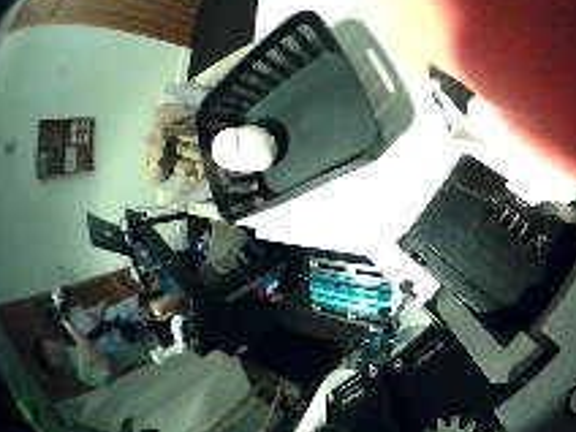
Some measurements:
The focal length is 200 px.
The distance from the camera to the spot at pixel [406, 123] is 30.0cm.
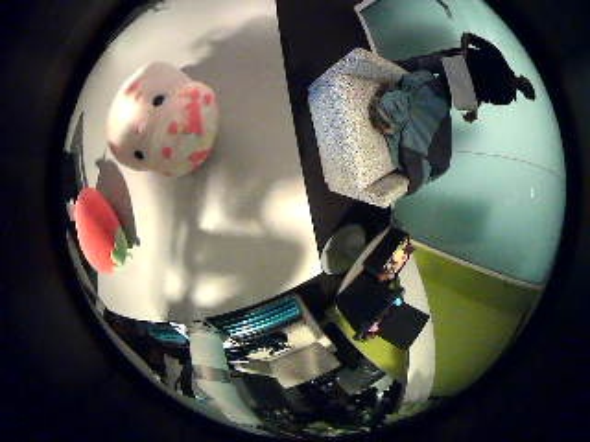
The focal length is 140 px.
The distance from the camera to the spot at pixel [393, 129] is 70.2cm.
